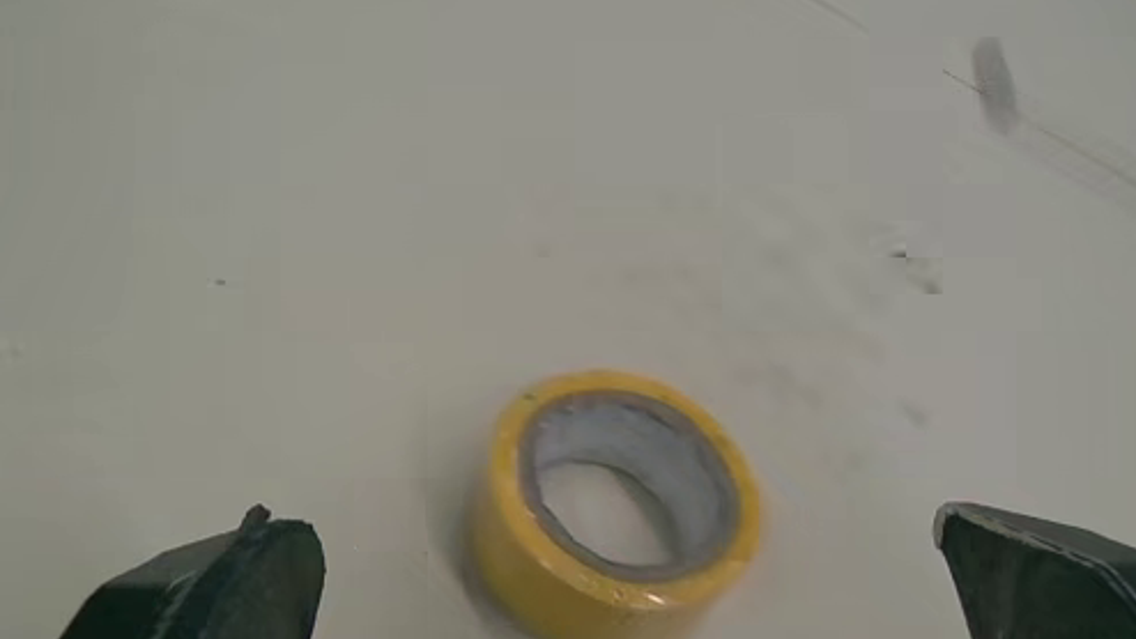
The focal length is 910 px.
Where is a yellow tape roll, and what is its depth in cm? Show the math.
Pixel: (610, 610)
Endpoints: (504, 410), (702, 609)
Span in pixels = √((702 - 504)² + (609 - 410)²) = 281 px
Actual span ≈ 4.2 cm
Distance from the camera = focal length · actual span / span in pixels = 910 · 4.2 / 281 = 13.6 cm
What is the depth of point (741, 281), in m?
0.197
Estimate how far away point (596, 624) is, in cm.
13.0
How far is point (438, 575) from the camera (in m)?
0.131
